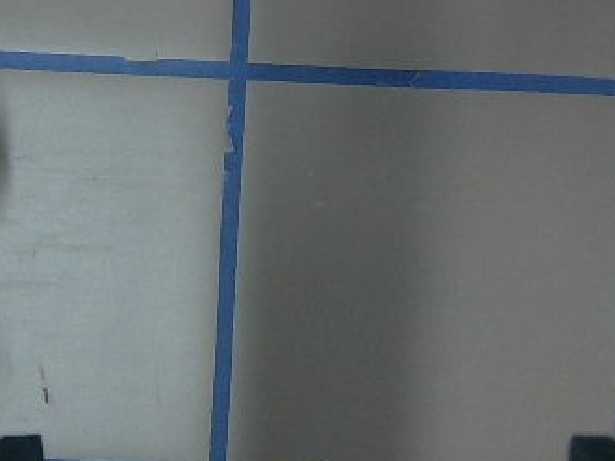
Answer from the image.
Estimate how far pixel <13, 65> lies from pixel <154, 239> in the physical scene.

Taking depth into account, pixel <154, 239> and pixel <13, 65> are 5.0 in apart.

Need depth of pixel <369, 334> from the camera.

The distance from the camera to pixel <369, 334> is 20.3 in.

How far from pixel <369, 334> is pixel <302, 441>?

The estimated distance from pixel <369, 334> to pixel <302, 441> is 3.0 in.

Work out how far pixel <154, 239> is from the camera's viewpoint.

Pixel <154, 239> has a depth from the camera of 19.3 in.

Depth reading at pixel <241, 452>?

From where the picture was taken, pixel <241, 452> is about 20.6 in away.

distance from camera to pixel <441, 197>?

In camera coordinates, pixel <441, 197> has a depth of 19.8 in.

